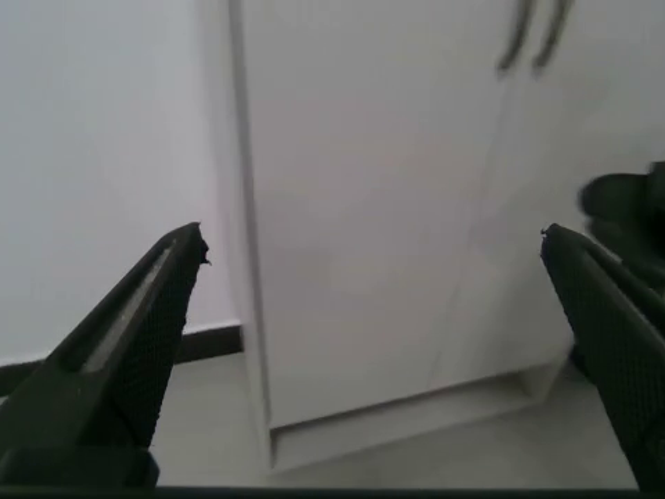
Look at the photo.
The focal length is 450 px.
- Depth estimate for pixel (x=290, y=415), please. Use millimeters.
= 561
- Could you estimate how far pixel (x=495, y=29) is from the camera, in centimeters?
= 34.9
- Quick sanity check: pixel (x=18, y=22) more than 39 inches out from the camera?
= no
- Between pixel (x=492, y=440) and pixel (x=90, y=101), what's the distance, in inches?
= 30.2
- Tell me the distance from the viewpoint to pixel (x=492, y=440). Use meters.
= 0.751
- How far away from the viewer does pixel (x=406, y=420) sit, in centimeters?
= 74.4
